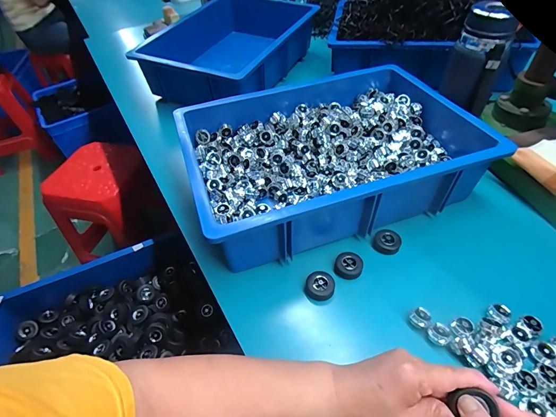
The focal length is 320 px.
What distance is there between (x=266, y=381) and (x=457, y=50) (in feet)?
1.920

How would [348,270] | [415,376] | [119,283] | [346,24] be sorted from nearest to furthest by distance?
[415,376], [348,270], [119,283], [346,24]

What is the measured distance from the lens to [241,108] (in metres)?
0.624

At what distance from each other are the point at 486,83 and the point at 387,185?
292mm

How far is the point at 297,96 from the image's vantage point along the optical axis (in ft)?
2.134

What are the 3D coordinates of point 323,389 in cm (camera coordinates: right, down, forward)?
(4.3, 17.2, 30.3)

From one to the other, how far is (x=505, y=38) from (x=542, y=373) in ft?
1.553

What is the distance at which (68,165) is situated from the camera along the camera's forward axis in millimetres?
1190

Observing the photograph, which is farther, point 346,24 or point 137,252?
point 346,24

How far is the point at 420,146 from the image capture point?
0.574 meters

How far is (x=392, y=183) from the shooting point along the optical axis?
40.8cm

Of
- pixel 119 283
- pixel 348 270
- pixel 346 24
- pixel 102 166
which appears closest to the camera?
pixel 348 270

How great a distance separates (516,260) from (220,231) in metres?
0.461

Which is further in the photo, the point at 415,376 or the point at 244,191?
the point at 244,191

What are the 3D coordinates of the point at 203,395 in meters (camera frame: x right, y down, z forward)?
(-0.067, 0.168, 0.286)

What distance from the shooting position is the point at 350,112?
624 millimetres

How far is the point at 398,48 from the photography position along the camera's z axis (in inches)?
29.77

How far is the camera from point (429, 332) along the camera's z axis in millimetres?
376

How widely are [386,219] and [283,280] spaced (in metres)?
0.181

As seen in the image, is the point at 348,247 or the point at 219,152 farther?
the point at 219,152

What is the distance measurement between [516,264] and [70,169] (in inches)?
52.97

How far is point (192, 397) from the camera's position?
28.4 cm

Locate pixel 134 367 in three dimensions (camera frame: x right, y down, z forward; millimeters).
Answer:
(-135, 150, 300)
